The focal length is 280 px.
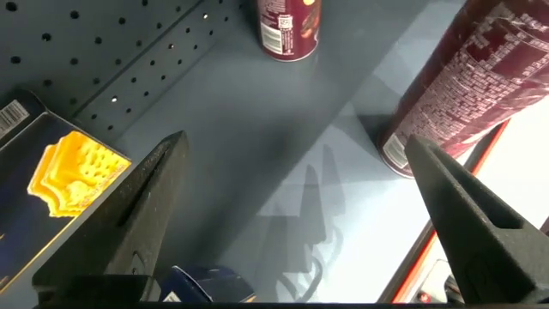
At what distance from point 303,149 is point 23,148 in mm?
212

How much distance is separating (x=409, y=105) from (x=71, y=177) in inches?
10.58

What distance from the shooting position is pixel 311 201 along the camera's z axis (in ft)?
0.81

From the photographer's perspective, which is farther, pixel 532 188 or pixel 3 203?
pixel 532 188

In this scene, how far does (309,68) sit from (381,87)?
78 mm

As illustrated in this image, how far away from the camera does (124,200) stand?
83mm

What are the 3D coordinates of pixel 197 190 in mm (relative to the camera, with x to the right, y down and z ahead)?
(-71, 29, 259)

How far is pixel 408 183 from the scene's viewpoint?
10.05 inches

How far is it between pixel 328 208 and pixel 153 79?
0.21m

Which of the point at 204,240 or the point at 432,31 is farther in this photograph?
the point at 432,31

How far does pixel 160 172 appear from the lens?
3.74 inches

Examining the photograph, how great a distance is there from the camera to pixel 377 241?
239mm

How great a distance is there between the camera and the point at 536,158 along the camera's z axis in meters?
0.26

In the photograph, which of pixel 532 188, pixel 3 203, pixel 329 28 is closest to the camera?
pixel 3 203

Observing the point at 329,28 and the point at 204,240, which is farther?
the point at 329,28

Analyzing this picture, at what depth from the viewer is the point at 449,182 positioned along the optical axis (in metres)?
0.09

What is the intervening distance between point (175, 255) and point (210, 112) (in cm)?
14.0

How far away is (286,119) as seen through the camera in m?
0.28

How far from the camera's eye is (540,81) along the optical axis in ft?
0.39

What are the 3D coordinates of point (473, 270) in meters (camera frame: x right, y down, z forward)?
(0.059, 0.033, 0.082)

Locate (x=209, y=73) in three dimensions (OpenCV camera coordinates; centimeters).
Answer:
(-7.1, -9.4, 30.5)

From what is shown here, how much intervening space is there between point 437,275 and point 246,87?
0.25 m

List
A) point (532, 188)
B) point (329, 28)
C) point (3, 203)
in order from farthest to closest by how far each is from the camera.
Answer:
point (329, 28) > point (532, 188) > point (3, 203)
